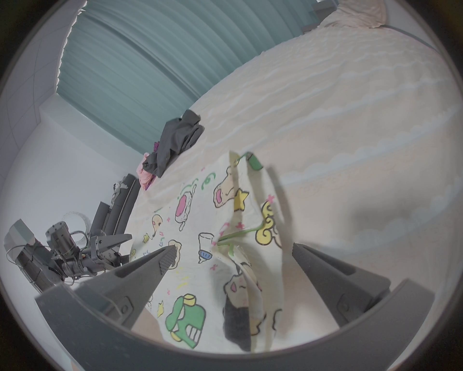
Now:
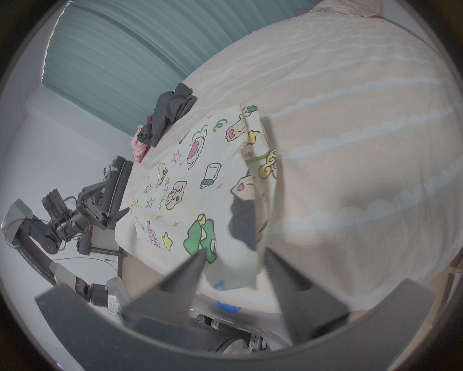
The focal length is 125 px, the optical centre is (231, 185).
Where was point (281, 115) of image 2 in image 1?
[309, 180]
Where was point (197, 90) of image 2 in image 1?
[205, 118]
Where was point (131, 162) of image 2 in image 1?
[141, 181]
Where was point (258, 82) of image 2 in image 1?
[273, 117]
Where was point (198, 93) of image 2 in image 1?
[206, 122]
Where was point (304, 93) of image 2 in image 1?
[340, 143]
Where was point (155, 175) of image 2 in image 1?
[150, 226]
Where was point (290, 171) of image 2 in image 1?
hidden
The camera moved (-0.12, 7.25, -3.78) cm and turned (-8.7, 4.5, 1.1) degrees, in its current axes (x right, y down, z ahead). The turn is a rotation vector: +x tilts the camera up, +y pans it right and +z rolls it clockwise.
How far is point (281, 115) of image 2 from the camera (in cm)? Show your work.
Same point in image 1: (309, 180)
Lens distortion: too large to triangulate
Depth ~ 15.2 cm
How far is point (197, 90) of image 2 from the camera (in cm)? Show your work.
Same point in image 1: (205, 118)
Lens distortion: too large to triangulate
Depth ~ 44.0 cm
